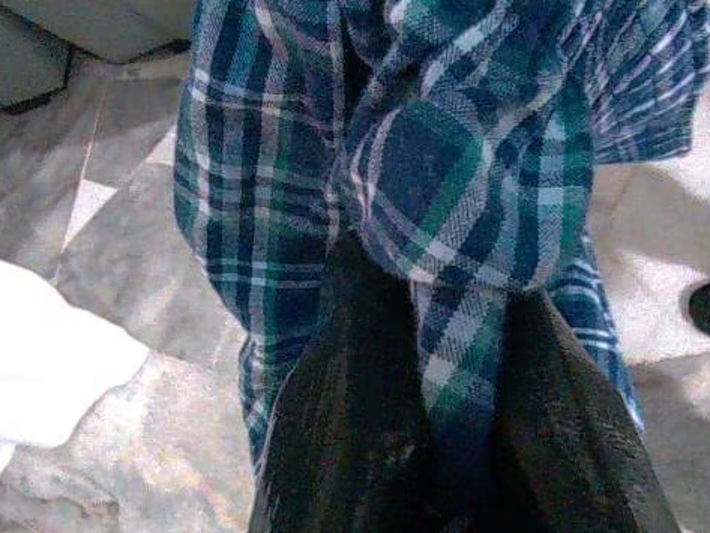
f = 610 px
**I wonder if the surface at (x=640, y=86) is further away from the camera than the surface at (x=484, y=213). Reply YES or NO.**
YES

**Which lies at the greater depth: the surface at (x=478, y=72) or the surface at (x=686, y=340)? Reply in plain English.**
Between the surface at (x=478, y=72) and the surface at (x=686, y=340), the object deeper in the scene is the surface at (x=686, y=340).

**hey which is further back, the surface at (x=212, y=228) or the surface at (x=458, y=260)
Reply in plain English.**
Out of the surface at (x=212, y=228) and the surface at (x=458, y=260), the one further from the camera is the surface at (x=212, y=228).

